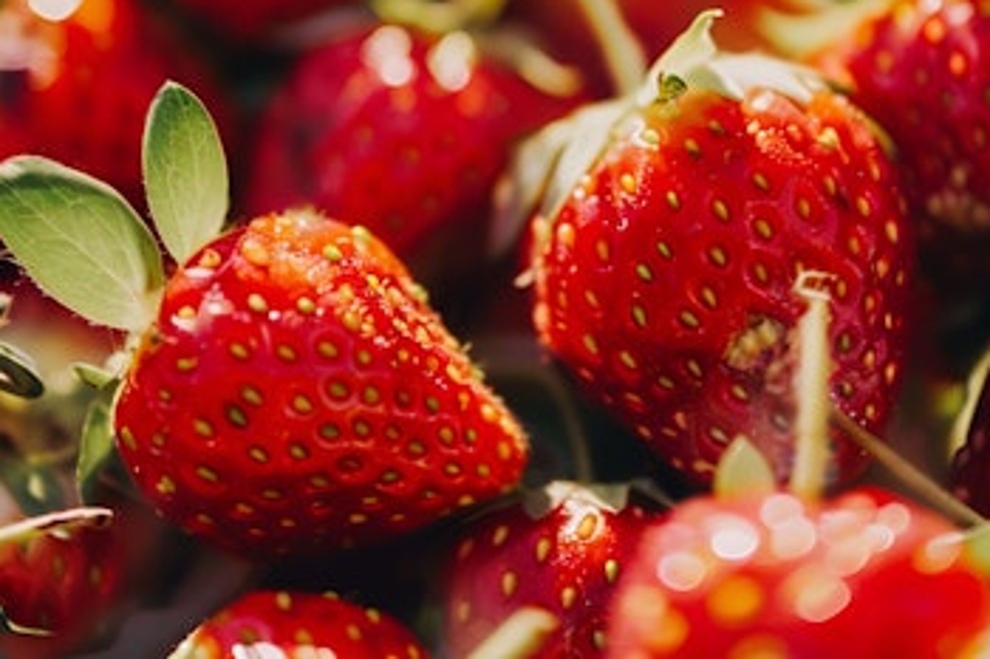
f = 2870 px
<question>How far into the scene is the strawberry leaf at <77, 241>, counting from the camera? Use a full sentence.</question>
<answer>Along the camera's viewing axis, the strawberry leaf at <77, 241> is 226 mm out.</answer>
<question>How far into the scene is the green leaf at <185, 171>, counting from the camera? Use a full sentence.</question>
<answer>Along the camera's viewing axis, the green leaf at <185, 171> is 229 mm out.</answer>
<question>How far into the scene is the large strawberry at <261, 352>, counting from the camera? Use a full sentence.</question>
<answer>Along the camera's viewing axis, the large strawberry at <261, 352> is 221 mm out.</answer>
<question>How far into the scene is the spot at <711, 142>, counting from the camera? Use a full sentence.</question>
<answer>Along the camera's viewing axis, the spot at <711, 142> is 233 mm out.</answer>
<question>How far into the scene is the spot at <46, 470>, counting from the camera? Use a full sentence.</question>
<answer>Along the camera's viewing axis, the spot at <46, 470> is 242 mm out.</answer>
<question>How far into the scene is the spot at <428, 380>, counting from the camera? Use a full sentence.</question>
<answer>Along the camera's viewing axis, the spot at <428, 380> is 229 mm out.</answer>
